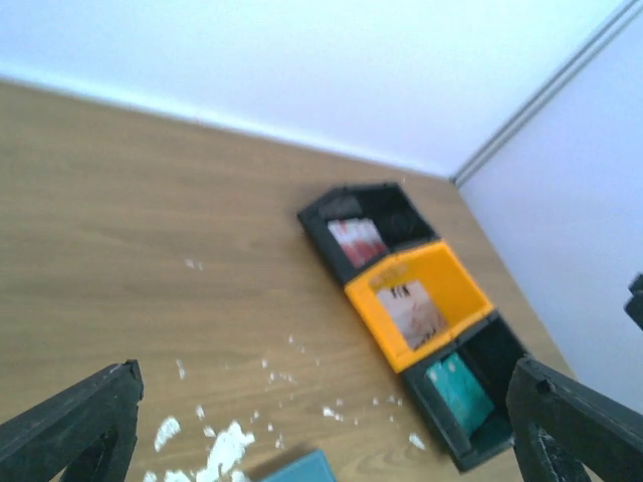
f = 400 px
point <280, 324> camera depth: 17.7 in
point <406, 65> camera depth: 25.9 in
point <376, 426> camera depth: 17.0 in
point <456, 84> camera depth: 28.6 in
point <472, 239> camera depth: 31.7 in
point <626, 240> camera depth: 26.7 in
